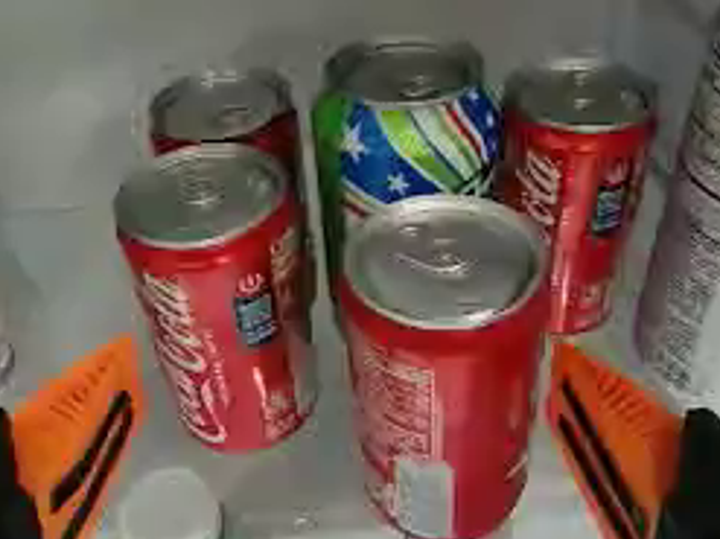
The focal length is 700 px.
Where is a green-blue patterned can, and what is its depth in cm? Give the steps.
Position in the image: (403, 132)
Edge pixels: (319, 160), (499, 139)
Size in the image = √((499 − 319)² + (160 − 139)²) = 181 px
True size ≈ 6.1 cm
Distance from the camera = focal length × true size / size in the image = 700 × 6.1 / 181 = 23.6 cm
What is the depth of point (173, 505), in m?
0.28
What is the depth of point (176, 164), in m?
0.23
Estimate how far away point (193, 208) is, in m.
0.22
